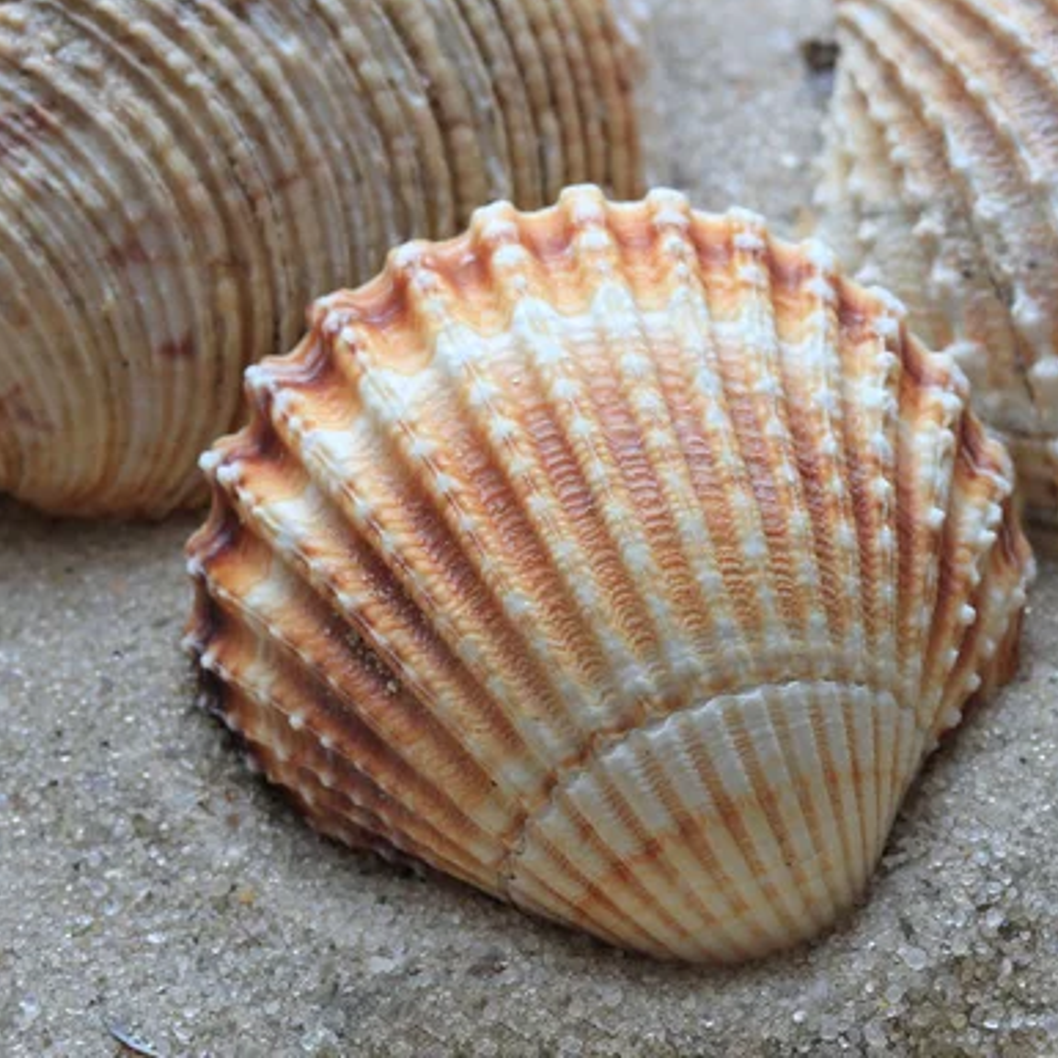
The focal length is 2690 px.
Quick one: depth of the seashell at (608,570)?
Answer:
13.4 centimetres.
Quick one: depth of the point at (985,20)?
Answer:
15.4 centimetres.
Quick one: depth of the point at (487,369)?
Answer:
13.9 centimetres.
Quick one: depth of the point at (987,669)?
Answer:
14.5 centimetres.
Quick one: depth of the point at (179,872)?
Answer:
14.2 centimetres.
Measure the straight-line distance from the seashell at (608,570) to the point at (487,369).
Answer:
1.3 centimetres
